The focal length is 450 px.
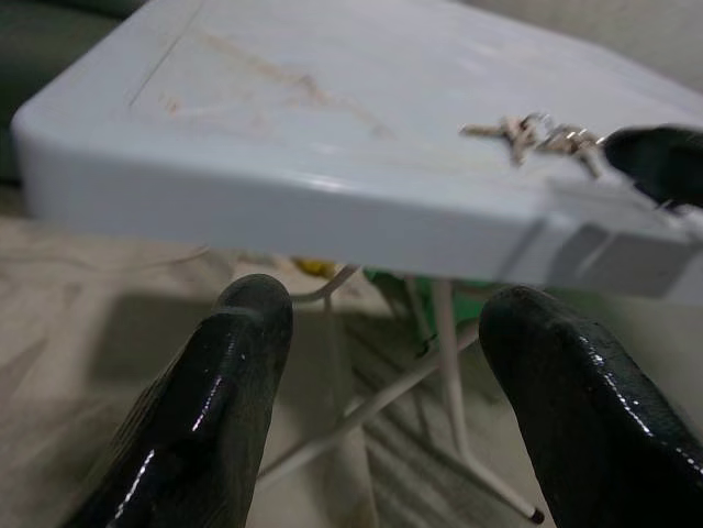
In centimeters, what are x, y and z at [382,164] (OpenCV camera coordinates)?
(1.3, -4.7, 21.2)

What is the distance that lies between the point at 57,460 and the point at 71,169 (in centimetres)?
82.5

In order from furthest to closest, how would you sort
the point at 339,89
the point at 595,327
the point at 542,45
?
1. the point at 542,45
2. the point at 339,89
3. the point at 595,327

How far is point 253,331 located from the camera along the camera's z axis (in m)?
0.074

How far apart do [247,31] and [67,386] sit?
815 mm

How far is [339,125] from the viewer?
0.769 ft

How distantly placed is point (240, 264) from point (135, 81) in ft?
3.413

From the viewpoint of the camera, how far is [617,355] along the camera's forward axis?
6.8cm

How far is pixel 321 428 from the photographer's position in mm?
916

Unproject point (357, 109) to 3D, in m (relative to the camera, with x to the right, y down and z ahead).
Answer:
(0.001, -0.090, 0.260)

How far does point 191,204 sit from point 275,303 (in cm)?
11.9

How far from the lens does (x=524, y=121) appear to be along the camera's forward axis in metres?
0.297

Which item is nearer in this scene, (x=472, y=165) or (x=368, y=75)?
(x=472, y=165)

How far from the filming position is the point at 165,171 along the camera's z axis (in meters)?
0.185

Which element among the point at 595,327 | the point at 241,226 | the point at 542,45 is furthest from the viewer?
the point at 542,45

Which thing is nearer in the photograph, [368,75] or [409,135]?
[409,135]

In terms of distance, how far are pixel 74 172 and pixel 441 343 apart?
0.497 metres

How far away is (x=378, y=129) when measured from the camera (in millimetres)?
245

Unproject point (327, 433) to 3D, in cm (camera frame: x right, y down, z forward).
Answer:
(-4.8, 29.4, 78.4)

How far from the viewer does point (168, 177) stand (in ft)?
0.613

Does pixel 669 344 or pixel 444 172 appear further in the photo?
pixel 669 344

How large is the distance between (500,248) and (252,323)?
18.4 cm

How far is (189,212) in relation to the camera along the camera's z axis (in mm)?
197
